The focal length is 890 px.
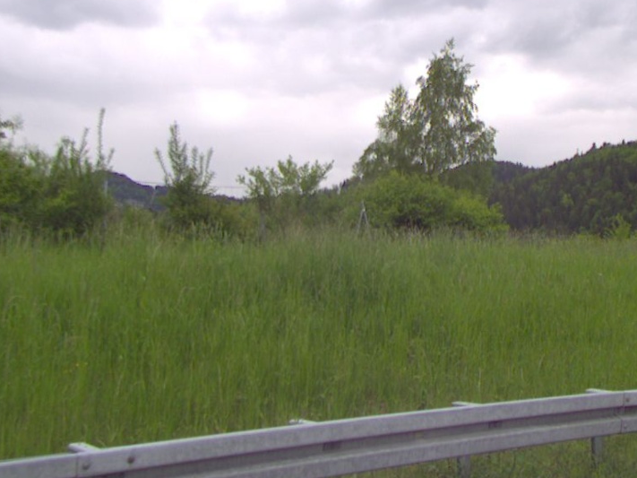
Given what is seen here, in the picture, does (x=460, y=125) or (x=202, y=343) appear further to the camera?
(x=460, y=125)

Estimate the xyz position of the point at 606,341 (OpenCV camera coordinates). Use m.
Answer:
(3.48, 1.19, 10.57)

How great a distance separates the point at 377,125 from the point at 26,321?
131ft

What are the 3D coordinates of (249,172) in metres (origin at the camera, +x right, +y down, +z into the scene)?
(-1.37, -1.27, 18.18)

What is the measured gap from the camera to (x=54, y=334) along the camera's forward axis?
7.21 m

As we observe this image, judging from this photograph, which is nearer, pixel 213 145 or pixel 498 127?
pixel 213 145

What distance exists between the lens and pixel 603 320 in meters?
11.1

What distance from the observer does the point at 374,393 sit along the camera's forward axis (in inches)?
325

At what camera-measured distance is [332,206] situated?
64.4 ft

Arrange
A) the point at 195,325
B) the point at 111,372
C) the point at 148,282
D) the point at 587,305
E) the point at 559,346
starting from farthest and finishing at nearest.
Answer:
the point at 587,305
the point at 559,346
the point at 148,282
the point at 195,325
the point at 111,372

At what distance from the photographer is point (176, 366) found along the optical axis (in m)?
7.76

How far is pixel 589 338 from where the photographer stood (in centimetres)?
1066

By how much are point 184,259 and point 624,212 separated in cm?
3577

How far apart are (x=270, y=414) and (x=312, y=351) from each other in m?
0.84

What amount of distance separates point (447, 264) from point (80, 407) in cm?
829

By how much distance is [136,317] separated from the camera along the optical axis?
27.1ft

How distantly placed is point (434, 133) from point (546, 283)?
108 feet

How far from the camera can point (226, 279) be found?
9.39 metres

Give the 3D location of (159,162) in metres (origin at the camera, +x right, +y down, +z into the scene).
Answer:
(-2.90, -1.32, 16.52)

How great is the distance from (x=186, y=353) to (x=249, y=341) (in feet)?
2.22

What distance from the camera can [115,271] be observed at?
8.61 m

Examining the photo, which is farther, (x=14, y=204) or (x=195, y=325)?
(x=14, y=204)

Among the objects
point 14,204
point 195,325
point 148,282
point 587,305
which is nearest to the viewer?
point 195,325
